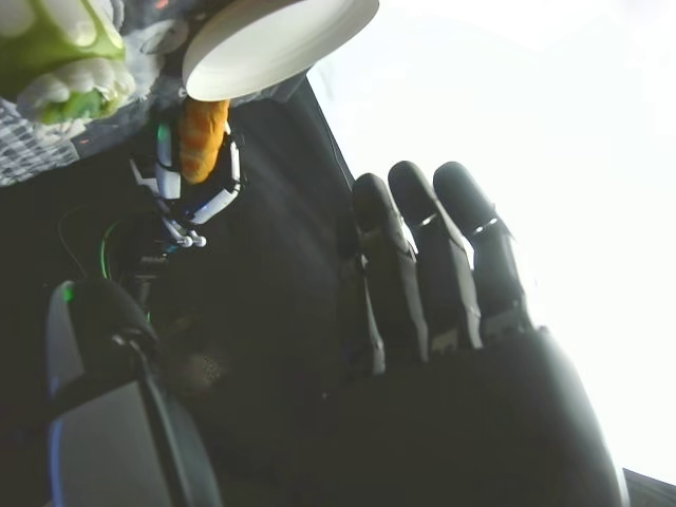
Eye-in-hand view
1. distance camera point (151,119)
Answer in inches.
Around 15.1 inches.
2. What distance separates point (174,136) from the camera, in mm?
Roughly 392 millimeters from the viewpoint.
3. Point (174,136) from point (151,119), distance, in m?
Looks like 0.031 meters.
